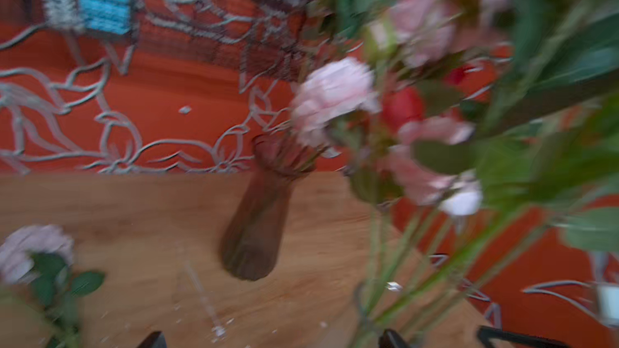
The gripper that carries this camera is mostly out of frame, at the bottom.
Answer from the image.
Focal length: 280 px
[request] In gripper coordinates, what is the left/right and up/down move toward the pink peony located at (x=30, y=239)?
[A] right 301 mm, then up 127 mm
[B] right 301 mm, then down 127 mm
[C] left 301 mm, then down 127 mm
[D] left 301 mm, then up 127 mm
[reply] C
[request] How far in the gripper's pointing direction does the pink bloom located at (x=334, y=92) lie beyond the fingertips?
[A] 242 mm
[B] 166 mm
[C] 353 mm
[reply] B
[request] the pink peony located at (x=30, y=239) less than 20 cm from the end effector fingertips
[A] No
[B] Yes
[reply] A
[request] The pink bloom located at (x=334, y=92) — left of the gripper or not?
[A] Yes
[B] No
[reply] B
